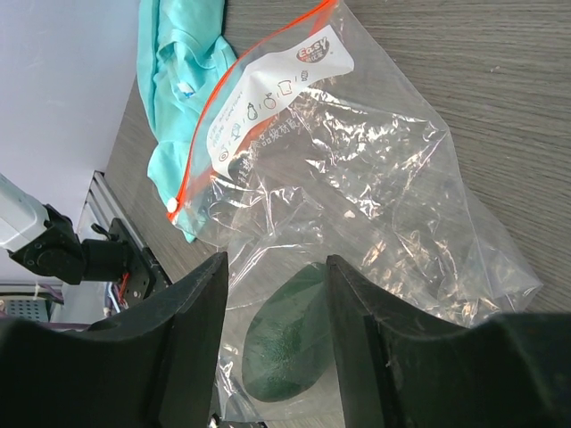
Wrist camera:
Query: Report the depth value at the spot at (393, 189). Give it in cm.
Result: approximately 24.1 centimeters
Query: How far does the camera sit from the spot at (268, 151)? Give it in cm.
Result: approximately 24.7 centimeters
Query: If I'm looking through this camera, how far away is the spot at (28, 407)? Give it in cm.
Result: approximately 3.8 centimeters
Query: Which lies at the greater depth: the spot at (168, 187) or the spot at (353, 277)?
Result: the spot at (168, 187)
Query: What's farther from the viewpoint: the spot at (434, 175) or the spot at (151, 374)?
Result: the spot at (434, 175)
